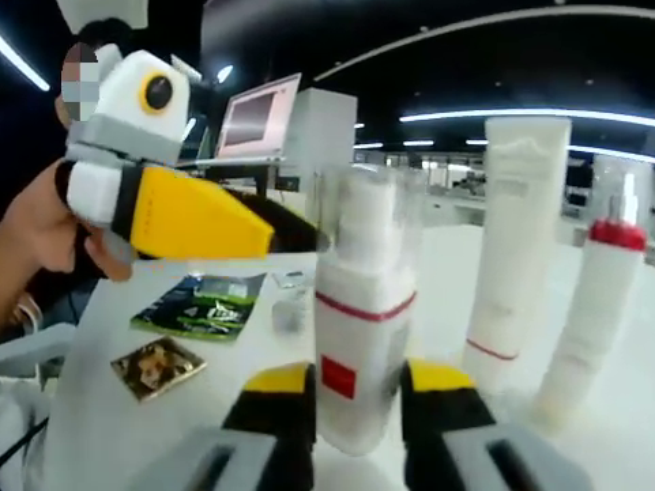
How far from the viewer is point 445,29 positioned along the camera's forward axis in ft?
7.111

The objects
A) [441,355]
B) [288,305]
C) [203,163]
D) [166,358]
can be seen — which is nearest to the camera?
[166,358]

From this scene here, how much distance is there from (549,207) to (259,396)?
0.553ft

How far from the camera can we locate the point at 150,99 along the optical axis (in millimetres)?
131

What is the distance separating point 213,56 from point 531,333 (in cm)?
118.1

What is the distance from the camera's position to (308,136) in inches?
186.28

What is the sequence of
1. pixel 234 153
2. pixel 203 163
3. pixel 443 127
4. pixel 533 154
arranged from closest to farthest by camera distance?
pixel 533 154
pixel 203 163
pixel 234 153
pixel 443 127

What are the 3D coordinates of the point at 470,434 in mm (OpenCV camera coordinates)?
(37, 51, 57)

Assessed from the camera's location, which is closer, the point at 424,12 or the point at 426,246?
the point at 426,246

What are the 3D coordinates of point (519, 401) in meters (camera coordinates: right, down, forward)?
(0.132, 0.113, 0.146)

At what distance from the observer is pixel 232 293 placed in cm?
32.2

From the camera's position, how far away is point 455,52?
2.737 m

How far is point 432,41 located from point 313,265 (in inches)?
141.07

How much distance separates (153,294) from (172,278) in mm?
62

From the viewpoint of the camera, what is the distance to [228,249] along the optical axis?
0.077m

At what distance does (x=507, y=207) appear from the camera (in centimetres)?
14.5

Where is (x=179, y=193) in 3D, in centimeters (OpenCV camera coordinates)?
(-4.4, -1.5, 7.6)

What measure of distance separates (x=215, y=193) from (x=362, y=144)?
19.559ft

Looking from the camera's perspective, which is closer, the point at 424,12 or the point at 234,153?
the point at 234,153

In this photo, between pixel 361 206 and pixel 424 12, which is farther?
pixel 424 12

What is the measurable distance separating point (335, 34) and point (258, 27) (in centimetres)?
297.2

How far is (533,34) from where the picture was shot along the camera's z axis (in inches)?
68.35

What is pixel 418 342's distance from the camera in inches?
9.49
